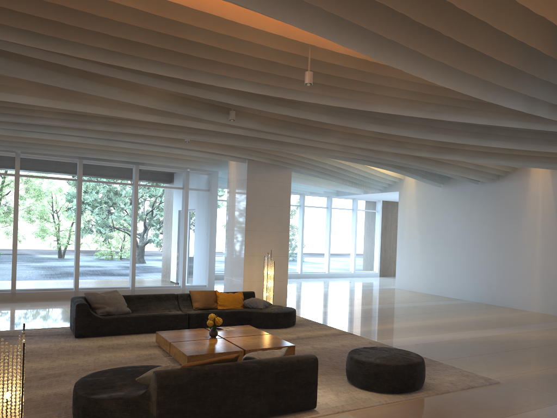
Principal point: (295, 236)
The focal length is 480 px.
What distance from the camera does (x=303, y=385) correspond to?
489 centimetres

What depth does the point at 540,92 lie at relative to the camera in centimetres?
586

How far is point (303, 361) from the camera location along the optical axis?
4.90 meters

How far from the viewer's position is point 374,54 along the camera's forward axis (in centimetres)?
452

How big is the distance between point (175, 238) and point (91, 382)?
30.0ft

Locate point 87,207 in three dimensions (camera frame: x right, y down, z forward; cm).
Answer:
(-536, -75, 1244)

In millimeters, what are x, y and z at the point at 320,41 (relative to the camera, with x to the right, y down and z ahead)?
(282, -2164, 5349)

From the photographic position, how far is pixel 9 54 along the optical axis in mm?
5139

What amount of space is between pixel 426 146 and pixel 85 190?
851 cm

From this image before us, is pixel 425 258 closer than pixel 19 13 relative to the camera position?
No

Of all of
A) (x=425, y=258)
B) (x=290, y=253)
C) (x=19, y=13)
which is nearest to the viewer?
(x=19, y=13)

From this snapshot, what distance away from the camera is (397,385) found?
18.3ft

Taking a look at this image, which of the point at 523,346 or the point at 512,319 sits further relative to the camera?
the point at 512,319

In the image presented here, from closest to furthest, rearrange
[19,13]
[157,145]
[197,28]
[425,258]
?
1. [19,13]
2. [197,28]
3. [157,145]
4. [425,258]

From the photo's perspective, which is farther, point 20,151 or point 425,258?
point 425,258

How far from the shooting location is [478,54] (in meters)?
5.14

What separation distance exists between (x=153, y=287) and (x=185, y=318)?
4.97 metres

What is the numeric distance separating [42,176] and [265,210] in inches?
217

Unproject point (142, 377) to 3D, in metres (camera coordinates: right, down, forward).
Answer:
(-1.42, 1.31, 4.49)

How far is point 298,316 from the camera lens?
1067 cm

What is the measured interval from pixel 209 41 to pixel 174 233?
9.20m

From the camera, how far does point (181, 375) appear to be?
427 centimetres

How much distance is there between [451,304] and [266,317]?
6.75 meters
